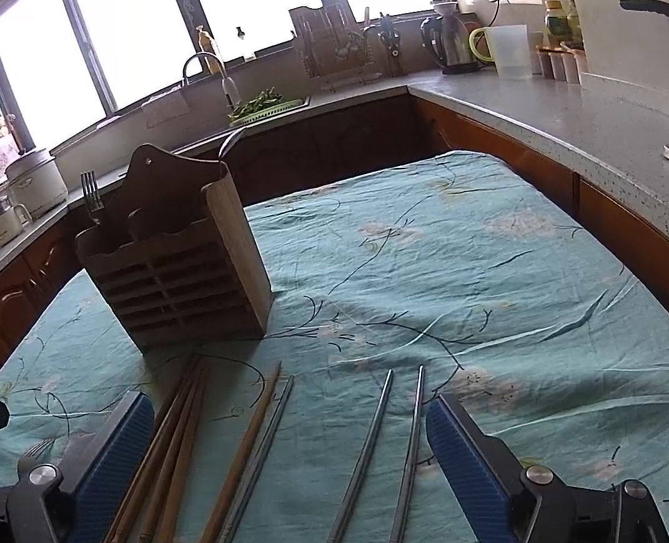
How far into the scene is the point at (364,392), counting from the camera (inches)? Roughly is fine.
Around 9 in
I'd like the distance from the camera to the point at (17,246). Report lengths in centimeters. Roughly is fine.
Around 94 cm
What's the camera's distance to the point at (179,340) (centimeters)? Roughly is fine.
Around 32 cm
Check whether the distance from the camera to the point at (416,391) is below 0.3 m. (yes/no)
Yes
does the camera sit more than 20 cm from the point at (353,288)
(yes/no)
Yes
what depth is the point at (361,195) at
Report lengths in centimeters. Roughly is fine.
Around 50 cm
